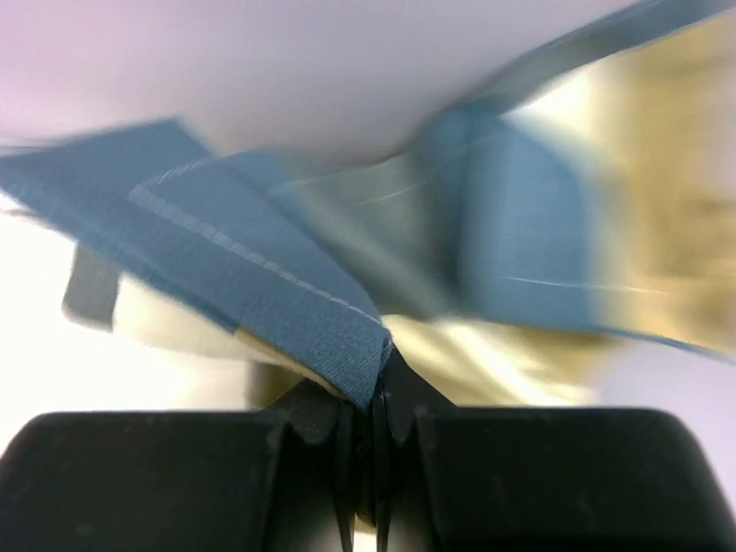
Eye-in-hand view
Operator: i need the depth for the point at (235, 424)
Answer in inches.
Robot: ~1.5 in
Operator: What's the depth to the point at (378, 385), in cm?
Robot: ~9.3 cm
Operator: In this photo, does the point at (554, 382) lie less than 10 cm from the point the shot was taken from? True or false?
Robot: false
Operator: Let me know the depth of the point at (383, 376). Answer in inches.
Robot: ~3.8 in
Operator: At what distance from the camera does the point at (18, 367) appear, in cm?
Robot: ~20.2 cm
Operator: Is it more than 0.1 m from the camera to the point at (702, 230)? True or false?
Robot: true
